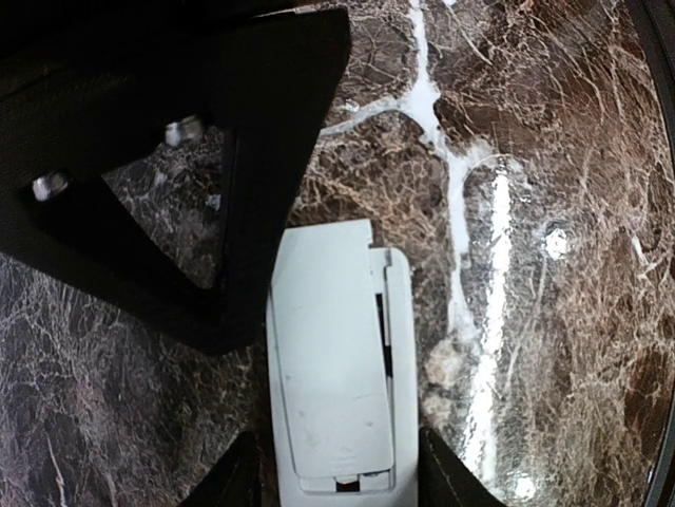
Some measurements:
The camera's distance to the point at x=392, y=163 comes out to 11 centimeters.
Comparing the point at x=351, y=361 and the point at x=157, y=479, the more distant object is the point at x=157, y=479.
Comparing the point at x=464, y=157 with the point at x=299, y=79, the object at greater depth is the point at x=464, y=157.
In this image, the depth of the point at x=504, y=315 is roughly 10 centimeters.
The point at x=348, y=493 lies at roughly 8 centimeters from the camera.
The actual distance between the point at x=299, y=79 and the point at x=392, y=163 is close to 7 centimeters.
